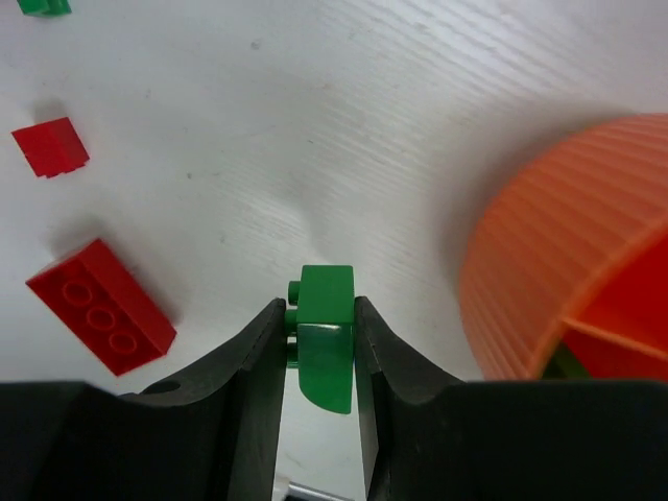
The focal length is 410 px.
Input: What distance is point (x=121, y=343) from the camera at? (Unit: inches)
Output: 8.0 inches
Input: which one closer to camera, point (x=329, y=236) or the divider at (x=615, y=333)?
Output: the divider at (x=615, y=333)
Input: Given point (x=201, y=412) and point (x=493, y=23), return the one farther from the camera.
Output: point (x=493, y=23)
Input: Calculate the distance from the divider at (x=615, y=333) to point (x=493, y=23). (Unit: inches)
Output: 4.9 inches
